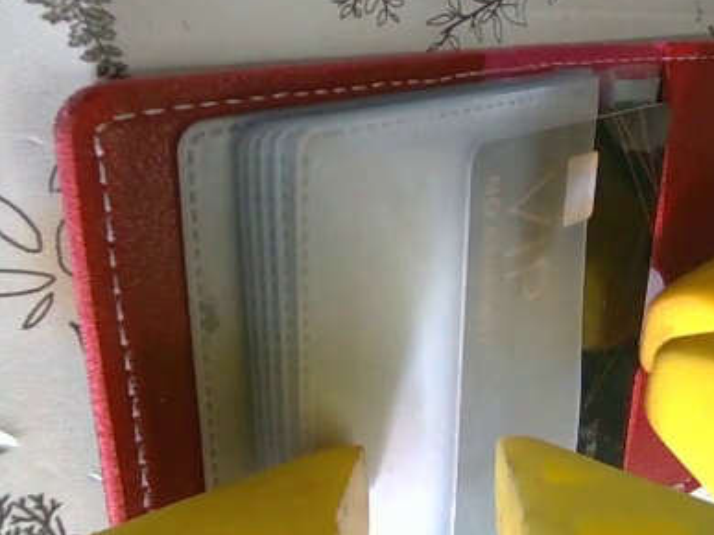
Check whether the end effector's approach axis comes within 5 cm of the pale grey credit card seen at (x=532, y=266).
yes
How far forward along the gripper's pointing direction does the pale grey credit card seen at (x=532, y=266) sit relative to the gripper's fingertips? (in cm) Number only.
2.2
